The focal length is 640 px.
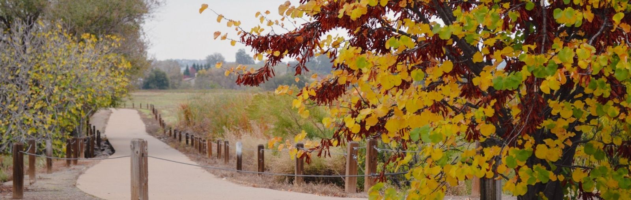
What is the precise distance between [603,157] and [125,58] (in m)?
24.3

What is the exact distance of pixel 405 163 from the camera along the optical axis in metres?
5.30

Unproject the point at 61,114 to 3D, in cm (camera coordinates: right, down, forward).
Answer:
(-712, 41, 1783)

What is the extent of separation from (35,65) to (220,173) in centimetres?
721

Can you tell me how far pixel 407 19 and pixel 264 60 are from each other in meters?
1.75

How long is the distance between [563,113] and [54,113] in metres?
16.8

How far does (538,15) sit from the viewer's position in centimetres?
435

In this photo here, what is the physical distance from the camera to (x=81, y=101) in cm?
1916

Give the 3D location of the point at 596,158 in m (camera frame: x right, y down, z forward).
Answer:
(2.08, 0.43, 4.70)

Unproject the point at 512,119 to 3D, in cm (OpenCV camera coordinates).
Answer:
(140, 14, 451)

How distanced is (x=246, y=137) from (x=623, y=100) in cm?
1301

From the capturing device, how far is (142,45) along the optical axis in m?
29.2

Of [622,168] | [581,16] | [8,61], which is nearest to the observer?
[581,16]

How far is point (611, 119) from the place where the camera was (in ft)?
17.0

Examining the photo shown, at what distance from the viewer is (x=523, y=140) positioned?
468 cm

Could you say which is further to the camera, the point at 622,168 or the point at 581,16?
the point at 622,168

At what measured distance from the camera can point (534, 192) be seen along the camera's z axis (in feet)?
17.2

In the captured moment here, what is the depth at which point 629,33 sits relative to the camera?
13.9 ft

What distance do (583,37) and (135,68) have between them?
26.3m

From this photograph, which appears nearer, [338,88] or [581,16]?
[581,16]

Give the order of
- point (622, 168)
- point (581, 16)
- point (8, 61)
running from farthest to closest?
1. point (8, 61)
2. point (622, 168)
3. point (581, 16)

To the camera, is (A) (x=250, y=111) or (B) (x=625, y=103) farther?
(A) (x=250, y=111)

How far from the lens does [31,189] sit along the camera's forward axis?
11102mm
